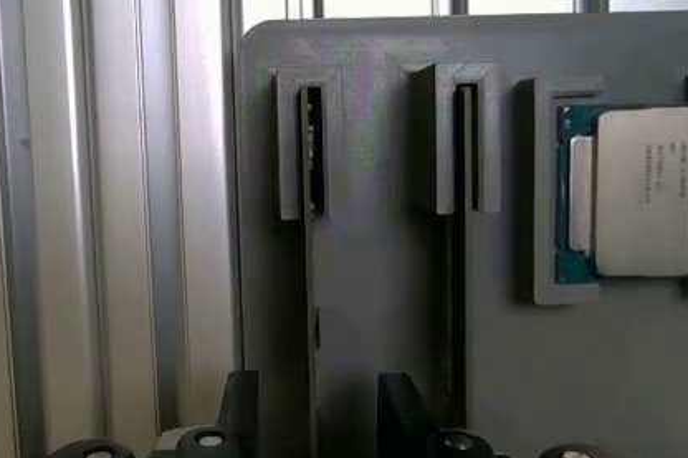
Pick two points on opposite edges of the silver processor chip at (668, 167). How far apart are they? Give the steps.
Real span ~ 4.2 cm
Edges: (668, 108), (668, 275)
Span in pixels = 275 - 108 = 167 px
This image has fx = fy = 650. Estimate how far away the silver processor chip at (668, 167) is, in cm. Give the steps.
Depth = focal length * real span / span in pixels = 650 * 4.2 / 167 = 16.3 cm
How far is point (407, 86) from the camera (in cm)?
17.0
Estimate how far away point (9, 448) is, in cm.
18.3
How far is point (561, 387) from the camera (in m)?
0.178
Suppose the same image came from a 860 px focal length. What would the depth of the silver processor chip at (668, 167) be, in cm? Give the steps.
Depth = focal length * real span / span in pixels = 860 * 4.2 / 167 = 21.6 cm
